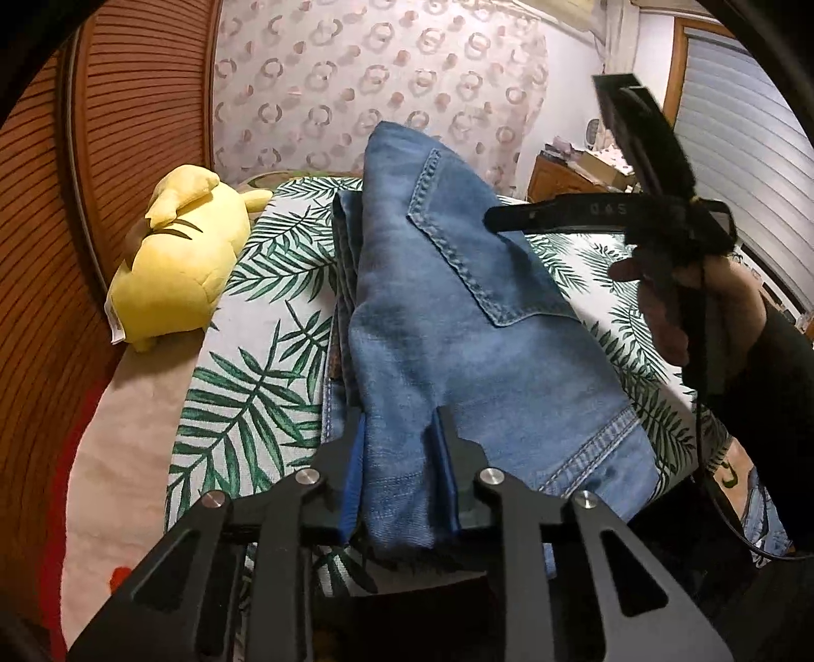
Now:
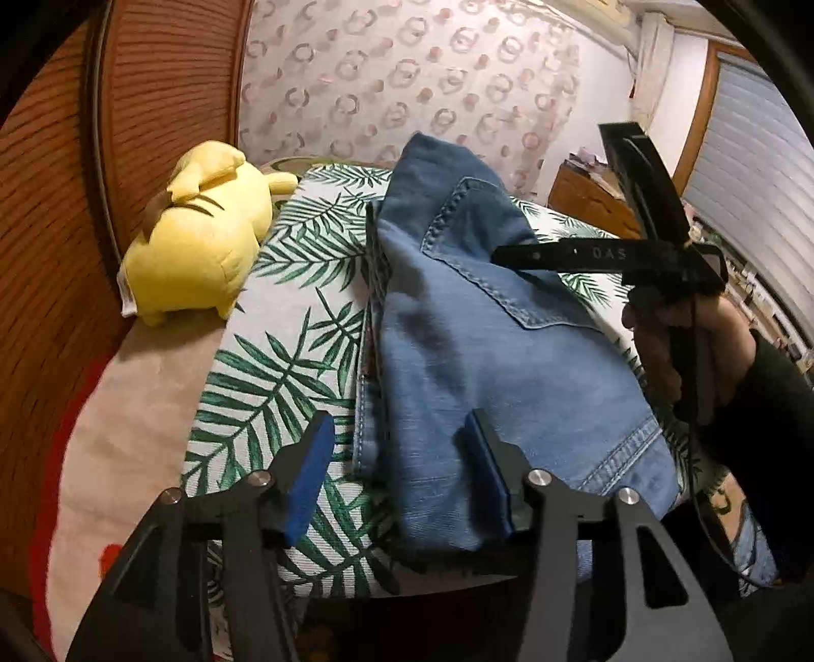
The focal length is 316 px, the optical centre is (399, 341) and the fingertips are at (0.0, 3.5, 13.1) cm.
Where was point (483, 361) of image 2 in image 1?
[450, 357]
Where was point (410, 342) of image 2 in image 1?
[380, 337]
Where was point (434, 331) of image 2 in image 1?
[403, 326]
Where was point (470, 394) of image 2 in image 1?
[436, 392]
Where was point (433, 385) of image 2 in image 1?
[400, 382]
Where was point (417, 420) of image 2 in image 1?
[386, 418]
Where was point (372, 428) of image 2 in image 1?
[339, 429]
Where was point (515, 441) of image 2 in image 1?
[479, 439]
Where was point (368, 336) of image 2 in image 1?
[335, 340]
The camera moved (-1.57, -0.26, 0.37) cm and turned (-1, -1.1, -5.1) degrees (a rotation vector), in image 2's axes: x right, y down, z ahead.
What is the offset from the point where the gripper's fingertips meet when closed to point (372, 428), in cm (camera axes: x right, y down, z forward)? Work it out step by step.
In image 1: (339, 429)
Lens distortion: small
Corrected for the turn = (339, 429) rotated by (1, 1.1, 5.1) degrees = (338, 417)
Disparity in x = 338 − 372 = -34 px
Pixels from centre = 338 − 399 = -61 px
Depth = (focal length × move right − pixels from centre × move ahead) ÷ disparity = (316 × (-1.57) − (-61) × 0.37) ÷ (-34) = (-496.12 − (-22.57)) ÷ (-34) = -473.55 ÷ (-34) = 13.9 cm
Right of the camera = (x − centre x) × depth ÷ focal length = (372 − 399) × 13.9 ÷ 316 = -1.2 cm
Down from the camera = (y − centre y) × depth ÷ focal length = (428 − 341) × 13.9 ÷ 316 = 3.8 cm
From the fingertips = (right, down, depth) − fingertips = (-1.2, 3.8, 13.9) − (0.0, 3.5, 13.1) = (-1.2, 0.3, 0.8) cm
Between the fingers? maybe
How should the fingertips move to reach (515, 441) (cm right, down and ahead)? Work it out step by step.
In image 1: (479, 439)
Lens distortion: too large to triangulate
Depth ≈ 11.6 cm
Right of the camera ≈ 4.6 cm
Down from the camera ≈ 4.0 cm
From the fingertips = (right, down, depth) − fingertips = (4.6, 4.0, 11.6) − (0.0, 3.5, 13.1) = (4.6, 0.5, -1.5) cm
Between the fingers? maybe
